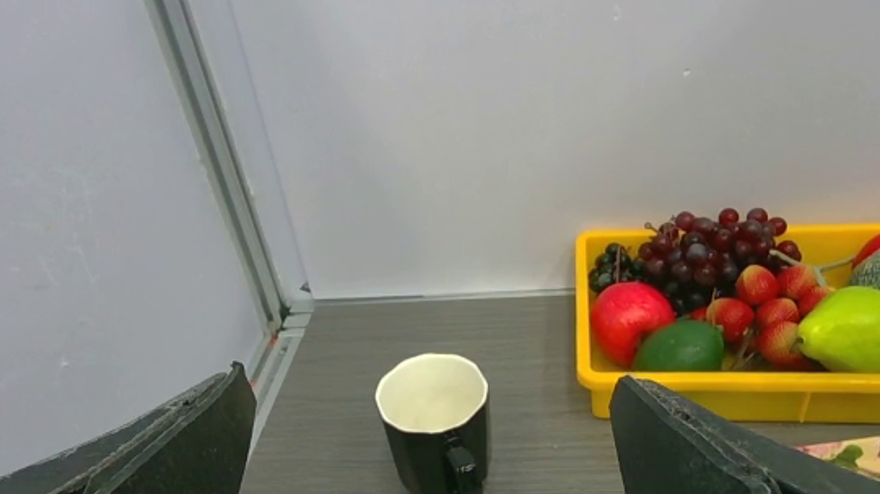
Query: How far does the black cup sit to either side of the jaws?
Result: Just about 0.009 meters left.
